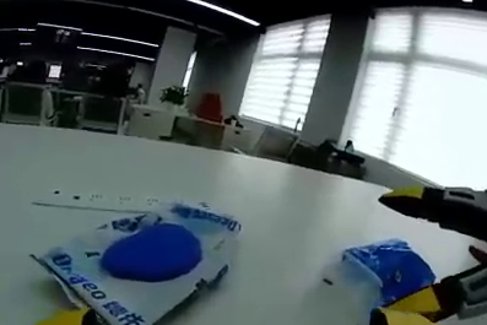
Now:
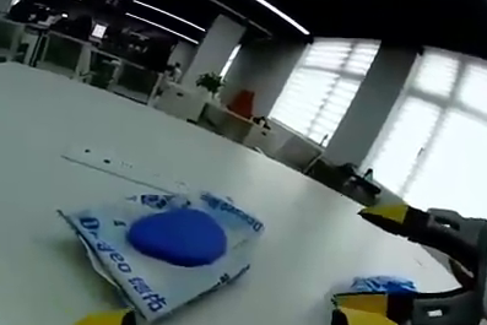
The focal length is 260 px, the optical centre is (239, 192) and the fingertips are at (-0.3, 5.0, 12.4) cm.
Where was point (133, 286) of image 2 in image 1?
[108, 310]
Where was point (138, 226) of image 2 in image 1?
[110, 252]
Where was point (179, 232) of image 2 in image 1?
[152, 249]
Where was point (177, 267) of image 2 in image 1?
[153, 284]
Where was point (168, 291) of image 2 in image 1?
[145, 308]
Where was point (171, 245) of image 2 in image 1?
[145, 264]
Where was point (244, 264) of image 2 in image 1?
[221, 266]
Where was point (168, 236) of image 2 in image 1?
[141, 255]
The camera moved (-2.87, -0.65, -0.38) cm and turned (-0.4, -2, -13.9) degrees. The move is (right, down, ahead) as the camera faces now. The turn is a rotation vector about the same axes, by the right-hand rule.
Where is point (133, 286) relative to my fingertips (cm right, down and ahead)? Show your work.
Same point in image 1: (108, 310)
Lens distortion: too large to triangulate
Depth by eye ≈ 15.5 cm
Right of the camera ≈ -7.0 cm
Down from the camera ≈ 6.2 cm
Offset = (right, down, depth) − fingertips = (-7.0, 6.2, 15.5) − (-0.3, 5.0, 12.4) = (-6.7, 1.2, 3.1) cm
Would closing now pinch that exact spot? no
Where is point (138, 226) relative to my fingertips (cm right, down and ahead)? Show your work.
Same point in image 1: (110, 252)
Lens distortion: too large to triangulate
Depth by eye ≈ 21.9 cm
Right of the camera ≈ -9.1 cm
Down from the camera ≈ 3.0 cm
Offset = (right, down, depth) − fingertips = (-9.1, 3.0, 21.9) − (-0.3, 5.0, 12.4) = (-8.8, -2.0, 9.5) cm
Would closing now pinch that exact spot? no
